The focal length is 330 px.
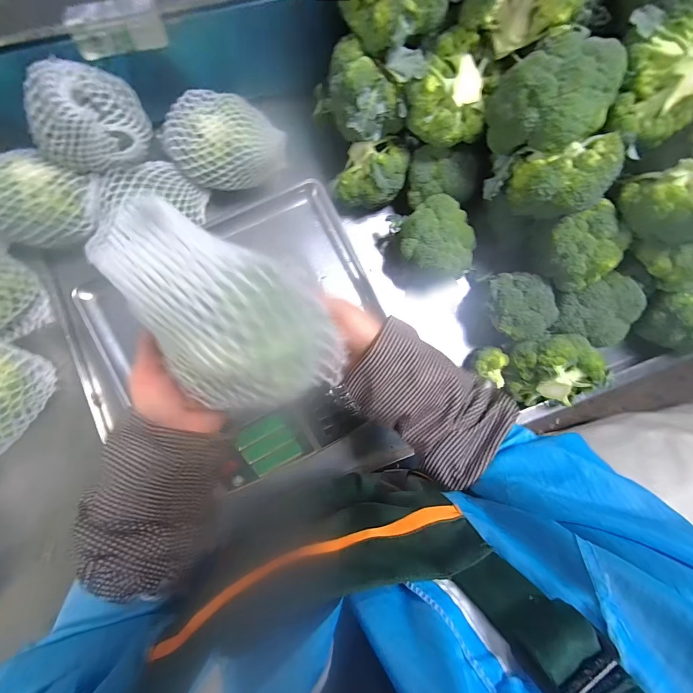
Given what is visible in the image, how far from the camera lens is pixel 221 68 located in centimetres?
49.9

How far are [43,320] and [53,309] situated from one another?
0.067 ft

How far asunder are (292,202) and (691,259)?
1.758ft

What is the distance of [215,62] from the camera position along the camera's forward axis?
491 mm

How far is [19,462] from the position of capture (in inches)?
22.51

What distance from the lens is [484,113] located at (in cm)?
41.5

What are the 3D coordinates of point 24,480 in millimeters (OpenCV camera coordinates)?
(-562, 234, 578)

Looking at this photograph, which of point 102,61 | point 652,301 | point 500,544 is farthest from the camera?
point 652,301

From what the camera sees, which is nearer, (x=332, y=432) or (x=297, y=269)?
(x=297, y=269)

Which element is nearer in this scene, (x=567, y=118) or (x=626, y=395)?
(x=567, y=118)

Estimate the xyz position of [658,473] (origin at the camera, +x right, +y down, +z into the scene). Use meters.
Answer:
(0.937, 0.380, 0.993)

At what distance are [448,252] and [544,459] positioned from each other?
0.300 m

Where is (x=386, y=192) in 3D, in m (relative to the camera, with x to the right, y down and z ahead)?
(0.059, -0.231, 0.496)

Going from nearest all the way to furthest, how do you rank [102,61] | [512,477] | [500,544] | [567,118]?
[500,544] < [512,477] < [567,118] < [102,61]

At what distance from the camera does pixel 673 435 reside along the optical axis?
39.22 inches

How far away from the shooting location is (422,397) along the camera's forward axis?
0.356 m

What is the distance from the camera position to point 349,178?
50.2cm

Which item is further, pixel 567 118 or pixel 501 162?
pixel 501 162

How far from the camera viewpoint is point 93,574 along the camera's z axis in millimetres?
266

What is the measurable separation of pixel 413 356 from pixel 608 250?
30.2 cm

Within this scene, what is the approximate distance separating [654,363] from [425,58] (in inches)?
23.07

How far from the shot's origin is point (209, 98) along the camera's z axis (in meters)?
0.464

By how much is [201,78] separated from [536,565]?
2.318 feet
